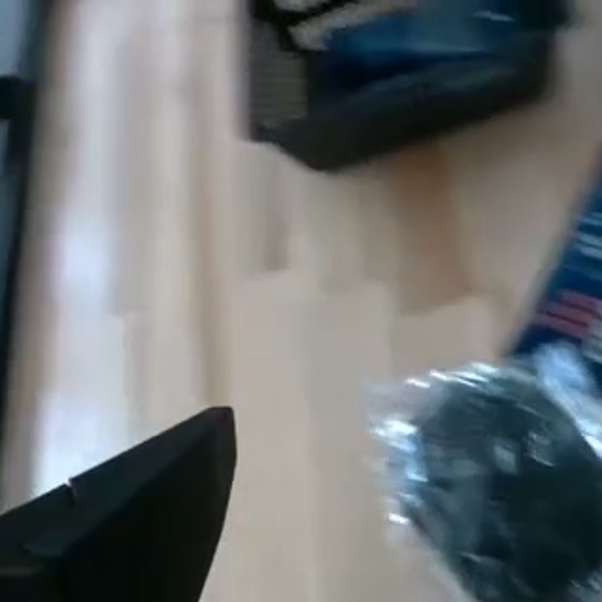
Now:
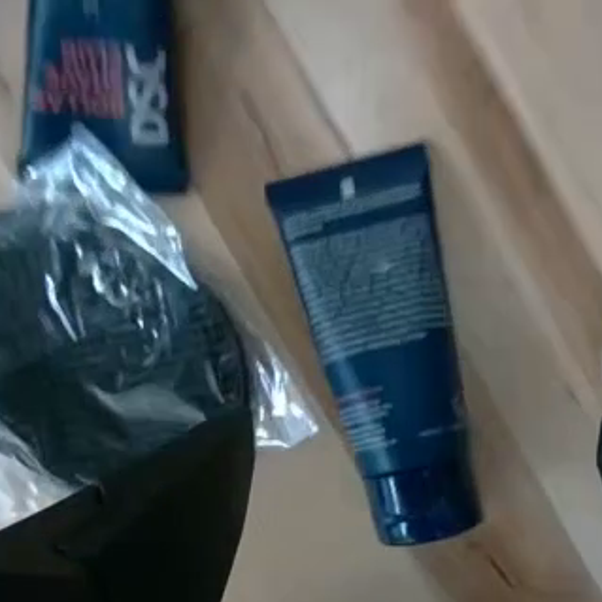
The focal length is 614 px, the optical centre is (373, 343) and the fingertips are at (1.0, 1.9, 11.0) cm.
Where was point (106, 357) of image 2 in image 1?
[514, 495]
